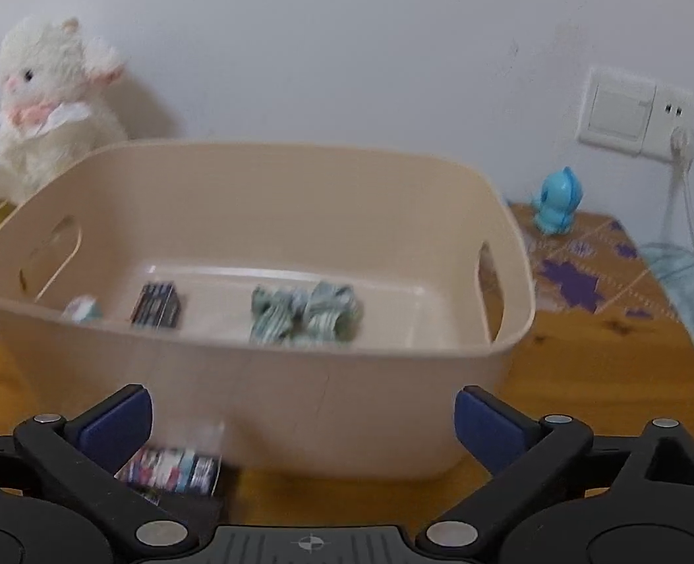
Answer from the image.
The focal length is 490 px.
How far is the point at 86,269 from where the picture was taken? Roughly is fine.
34 cm
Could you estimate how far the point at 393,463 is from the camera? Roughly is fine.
24 cm
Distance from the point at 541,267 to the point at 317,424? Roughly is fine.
31 cm
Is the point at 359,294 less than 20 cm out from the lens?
no
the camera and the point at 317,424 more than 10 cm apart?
yes
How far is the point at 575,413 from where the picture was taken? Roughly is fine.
30 cm
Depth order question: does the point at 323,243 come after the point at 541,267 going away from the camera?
no
